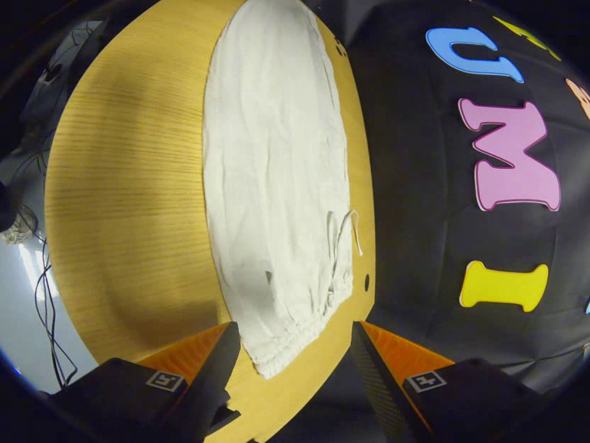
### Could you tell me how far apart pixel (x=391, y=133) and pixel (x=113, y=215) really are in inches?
29.5 in.

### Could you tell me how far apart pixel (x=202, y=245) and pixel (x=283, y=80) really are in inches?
9.6 in.

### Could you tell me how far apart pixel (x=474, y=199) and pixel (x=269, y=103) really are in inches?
23.8 in.

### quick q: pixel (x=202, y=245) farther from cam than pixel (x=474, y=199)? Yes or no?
No.

